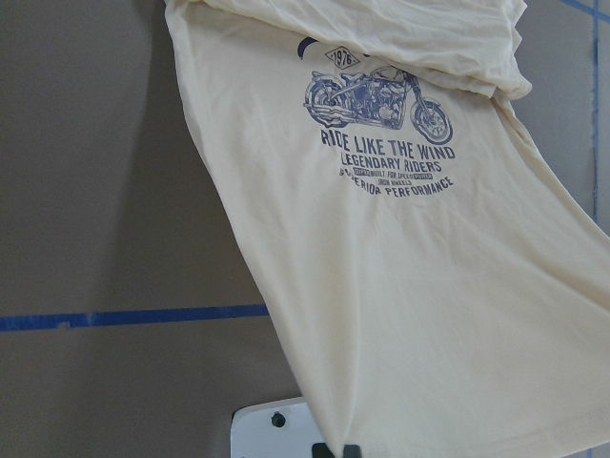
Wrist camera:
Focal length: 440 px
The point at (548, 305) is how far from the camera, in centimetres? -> 39.8
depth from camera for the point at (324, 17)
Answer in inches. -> 15.9
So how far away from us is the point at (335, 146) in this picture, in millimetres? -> 408
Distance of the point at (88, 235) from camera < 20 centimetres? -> No
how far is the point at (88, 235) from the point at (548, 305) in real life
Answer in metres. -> 0.389
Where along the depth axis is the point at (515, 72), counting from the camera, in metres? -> 0.495
